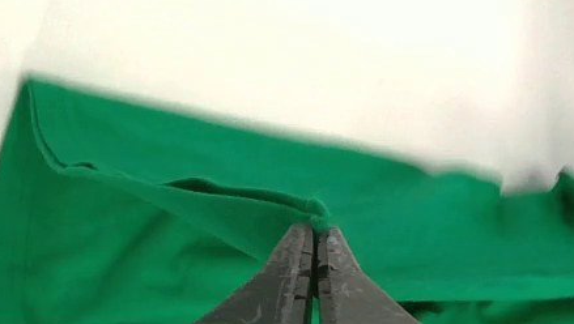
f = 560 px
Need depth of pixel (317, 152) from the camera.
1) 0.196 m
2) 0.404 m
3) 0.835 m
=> 2) 0.404 m
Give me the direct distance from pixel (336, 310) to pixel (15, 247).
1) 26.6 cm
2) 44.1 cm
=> 1) 26.6 cm
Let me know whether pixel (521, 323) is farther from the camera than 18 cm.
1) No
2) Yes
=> 2) Yes
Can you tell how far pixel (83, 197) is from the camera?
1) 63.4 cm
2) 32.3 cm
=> 2) 32.3 cm
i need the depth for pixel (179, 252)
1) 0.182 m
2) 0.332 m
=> 2) 0.332 m
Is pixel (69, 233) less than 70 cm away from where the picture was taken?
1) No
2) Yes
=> 2) Yes
